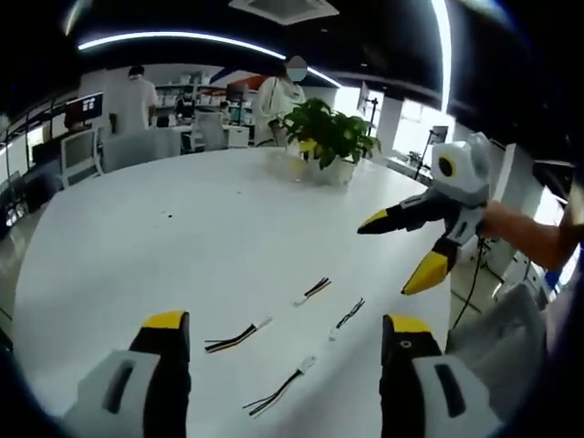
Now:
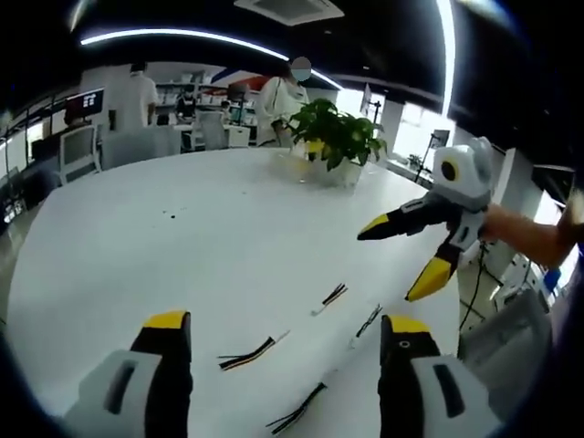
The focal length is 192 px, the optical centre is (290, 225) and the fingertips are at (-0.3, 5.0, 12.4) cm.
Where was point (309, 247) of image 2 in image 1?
[299, 243]
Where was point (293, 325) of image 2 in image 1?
[276, 313]
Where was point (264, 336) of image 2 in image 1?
[247, 323]
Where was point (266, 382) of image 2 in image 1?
[247, 365]
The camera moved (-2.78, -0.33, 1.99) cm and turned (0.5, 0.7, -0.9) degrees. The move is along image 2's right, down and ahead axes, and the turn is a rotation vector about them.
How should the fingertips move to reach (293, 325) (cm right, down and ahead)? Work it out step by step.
Match in image 1: (276, 313)
Lens distortion: too large to triangulate
Depth ≈ 21.4 cm
Right of the camera ≈ 0.4 cm
Down from the camera ≈ 12.4 cm
Offset = (right, down, depth) − fingertips = (0.4, 12.4, 21.4) − (-0.3, 5.0, 12.4) = (0.7, 7.4, 9.0) cm
Between the fingers? no
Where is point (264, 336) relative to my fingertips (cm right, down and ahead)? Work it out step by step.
Match in image 1: (247, 323)
Lens distortion: too large to triangulate
Depth ≈ 19.4 cm
Right of the camera ≈ -3.1 cm
Down from the camera ≈ 12.8 cm
Offset = (right, down, depth) − fingertips = (-3.1, 12.8, 19.4) − (-0.3, 5.0, 12.4) = (-2.8, 7.8, 7.0) cm
Between the fingers? no
